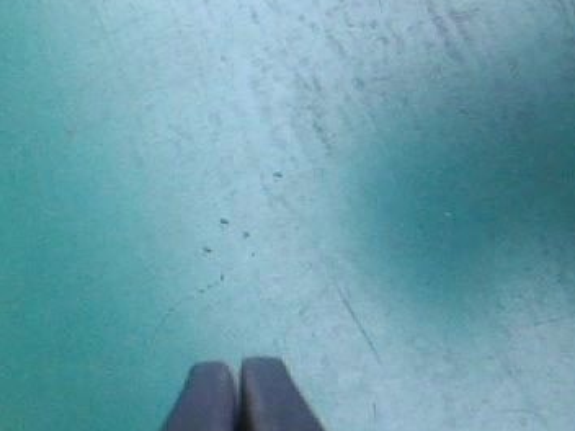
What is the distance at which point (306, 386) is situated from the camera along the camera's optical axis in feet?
1.02

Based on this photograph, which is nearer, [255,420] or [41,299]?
[255,420]

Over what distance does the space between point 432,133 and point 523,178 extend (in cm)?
4.0

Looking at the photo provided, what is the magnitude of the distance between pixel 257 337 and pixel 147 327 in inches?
1.71

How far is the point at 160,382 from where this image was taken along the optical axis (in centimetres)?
31.1

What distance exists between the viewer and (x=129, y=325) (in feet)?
1.04

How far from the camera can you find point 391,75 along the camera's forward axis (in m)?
0.34

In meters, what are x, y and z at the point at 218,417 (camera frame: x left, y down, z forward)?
(0.008, 0.024, 0.097)

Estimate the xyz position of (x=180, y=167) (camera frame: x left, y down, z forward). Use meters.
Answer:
(0.045, -0.020, 0.335)

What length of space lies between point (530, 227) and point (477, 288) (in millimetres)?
32

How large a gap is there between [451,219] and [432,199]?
0.43 inches

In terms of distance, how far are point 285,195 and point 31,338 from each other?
0.383 ft

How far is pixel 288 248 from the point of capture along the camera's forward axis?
325 millimetres

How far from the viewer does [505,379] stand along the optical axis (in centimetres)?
31.0

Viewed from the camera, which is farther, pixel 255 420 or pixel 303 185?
pixel 303 185

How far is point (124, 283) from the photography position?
32.1 centimetres

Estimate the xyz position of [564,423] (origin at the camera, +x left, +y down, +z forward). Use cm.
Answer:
(-10.0, 7.6, 30.6)

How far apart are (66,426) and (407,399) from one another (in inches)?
5.12

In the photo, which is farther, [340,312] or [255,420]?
[340,312]

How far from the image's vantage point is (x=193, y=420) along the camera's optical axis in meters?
0.10

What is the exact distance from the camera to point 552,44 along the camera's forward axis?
348 mm
